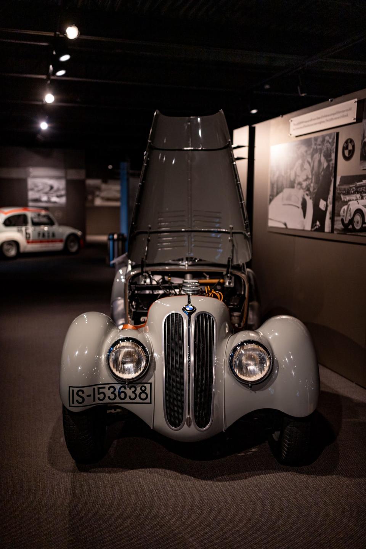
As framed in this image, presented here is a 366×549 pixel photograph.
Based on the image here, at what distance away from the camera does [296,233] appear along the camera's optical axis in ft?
18.9

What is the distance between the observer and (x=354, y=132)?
465 centimetres

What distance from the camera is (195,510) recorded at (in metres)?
2.68

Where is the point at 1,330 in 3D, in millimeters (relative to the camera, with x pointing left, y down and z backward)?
(2523, 783, -6559)

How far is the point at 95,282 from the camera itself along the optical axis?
1045 centimetres

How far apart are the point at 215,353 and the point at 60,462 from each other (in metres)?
1.32

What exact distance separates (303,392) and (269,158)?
4087 millimetres

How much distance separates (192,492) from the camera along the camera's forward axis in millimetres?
2855

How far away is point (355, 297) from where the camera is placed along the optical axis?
474 cm

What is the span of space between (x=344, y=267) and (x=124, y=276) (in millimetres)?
2459

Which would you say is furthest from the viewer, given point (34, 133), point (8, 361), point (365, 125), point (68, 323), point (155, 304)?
point (34, 133)

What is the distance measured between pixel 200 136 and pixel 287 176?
1754 millimetres

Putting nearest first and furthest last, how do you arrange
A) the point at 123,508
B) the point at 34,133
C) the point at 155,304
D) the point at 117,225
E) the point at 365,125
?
1. the point at 123,508
2. the point at 155,304
3. the point at 365,125
4. the point at 34,133
5. the point at 117,225

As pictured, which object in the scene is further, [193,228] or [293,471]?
[193,228]

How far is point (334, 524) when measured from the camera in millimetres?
2566

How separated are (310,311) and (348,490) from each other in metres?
2.82

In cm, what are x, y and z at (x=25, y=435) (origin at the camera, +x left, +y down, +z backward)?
(121, 124, -362)

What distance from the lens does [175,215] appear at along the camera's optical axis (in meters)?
4.59

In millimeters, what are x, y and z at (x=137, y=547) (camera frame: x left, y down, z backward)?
(228, 1381, -2383)

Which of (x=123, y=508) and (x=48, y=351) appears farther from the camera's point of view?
(x=48, y=351)

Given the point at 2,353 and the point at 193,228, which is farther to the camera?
the point at 2,353

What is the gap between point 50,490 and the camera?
288cm

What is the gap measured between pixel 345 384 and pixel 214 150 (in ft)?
8.73
